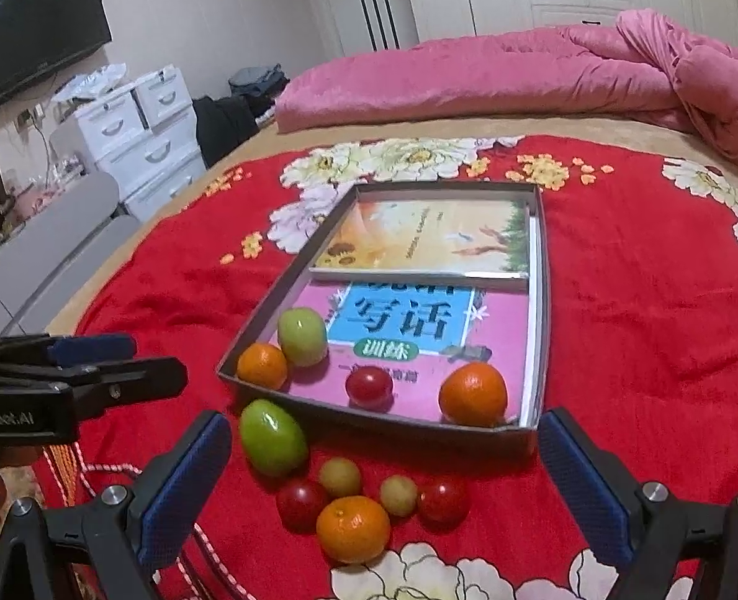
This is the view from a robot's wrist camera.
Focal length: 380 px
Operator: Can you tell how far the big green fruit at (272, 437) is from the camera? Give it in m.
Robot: Roughly 0.22 m
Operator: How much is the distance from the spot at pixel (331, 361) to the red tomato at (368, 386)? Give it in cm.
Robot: Roughly 6 cm
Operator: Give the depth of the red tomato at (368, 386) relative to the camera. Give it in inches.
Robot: Roughly 9 in
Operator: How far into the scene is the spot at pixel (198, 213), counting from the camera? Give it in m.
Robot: Roughly 0.57 m
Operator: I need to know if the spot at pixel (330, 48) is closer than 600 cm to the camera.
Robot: Yep
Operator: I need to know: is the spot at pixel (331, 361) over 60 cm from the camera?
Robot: Nope
